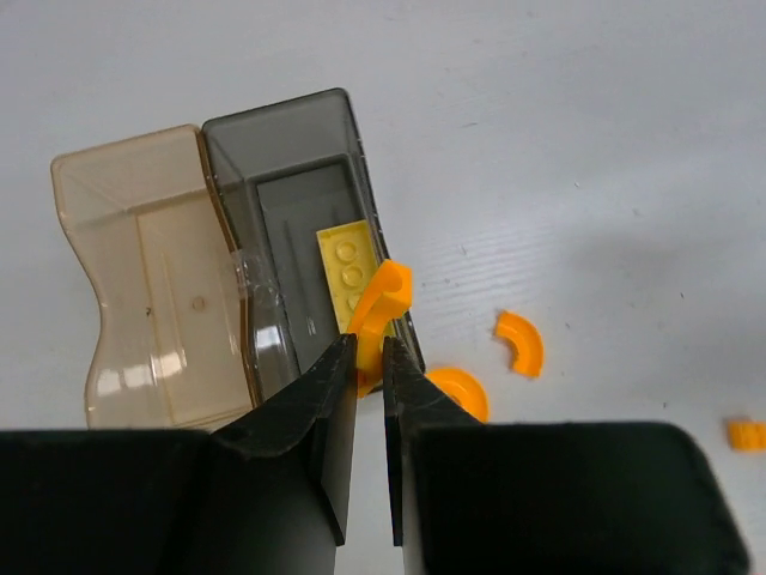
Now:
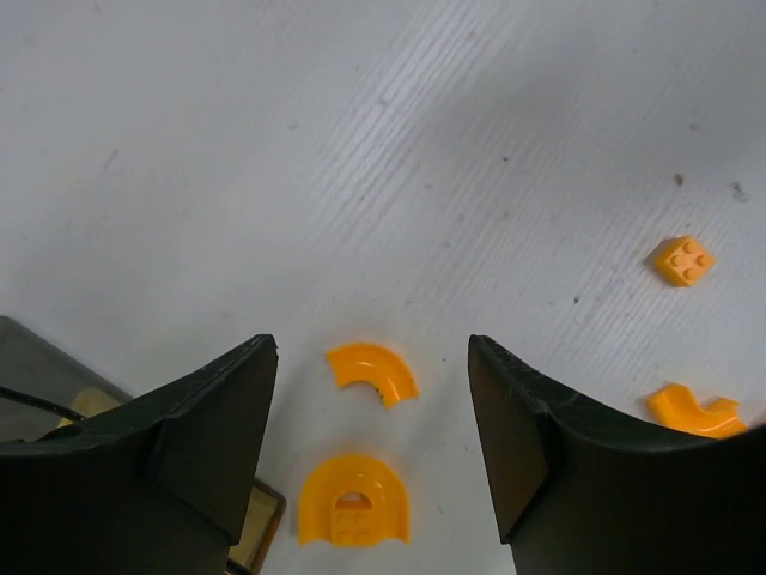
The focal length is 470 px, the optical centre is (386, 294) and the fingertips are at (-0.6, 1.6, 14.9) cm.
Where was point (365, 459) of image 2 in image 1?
[474, 383]
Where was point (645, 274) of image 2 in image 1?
[718, 425]
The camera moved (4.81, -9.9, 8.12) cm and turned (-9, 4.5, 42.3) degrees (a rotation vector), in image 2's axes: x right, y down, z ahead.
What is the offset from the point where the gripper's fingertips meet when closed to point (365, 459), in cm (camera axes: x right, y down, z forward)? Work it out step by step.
In image 1: (474, 383)
Lens distortion: small
Without the rotation = (474, 383) rotated by (9, -4.5, -42.3) degrees = (449, 246)
Parallax in y = 246 − 459 = -213 px
Pixels from centre = 246 − 294 = -48 px
Depth = (focal length × move down − pixels from centre × move ahead) / parallax = (470 × (-9.9) − (-48) × 8.12) / (-213) = (-4653 − (-389.76)) / (-213) = -4263.24 / (-213) = 20.0 cm
Right of the camera = (x − centre x) × depth / focal length = (365 − 386) × 20.0 / 470 = -0.9 cm
Down from the camera = (y − centre y) × depth / focal length = (459 − 294) × 20.0 / 470 = 7.0 cm
Offset = (right, down, depth) − fingertips = (-0.9, 7.0, 20.0) − (-0.6, 1.6, 14.9) = (-0.3, 5.4, 5.1) cm
If I closed now, would that point be between the fingertips? no
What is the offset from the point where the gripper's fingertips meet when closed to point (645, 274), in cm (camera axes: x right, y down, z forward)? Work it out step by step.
In image 1: (718, 425)
Lens distortion: small
Without the rotation = (718, 425) rotated by (9, -4.5, -42.3) degrees = (647, 119)
Parallax in y = 119 − 274 = -155 px
Pixels from centre = 119 − 294 = -175 px
Depth = (focal length × move down − pixels from centre × move ahead) / parallax = (470 × (-9.9) − (-175) × 8.12) / (-155) = (-4653 − (-1421)) / (-155) = -3232 / (-155) = 20.9 cm
Right of the camera = (x − centre x) × depth / focal length = (645 − 386) × 20.9 / 470 = 11.5 cm
Down from the camera = (y − centre y) × depth / focal length = (274 − 294) × 20.9 / 470 = -0.9 cm
Offset = (right, down, depth) − fingertips = (11.5, -0.9, 20.9) − (-0.6, 1.6, 14.9) = (12.1, -2.5, 6.0) cm
If I closed now, would that point be between the fingertips? no
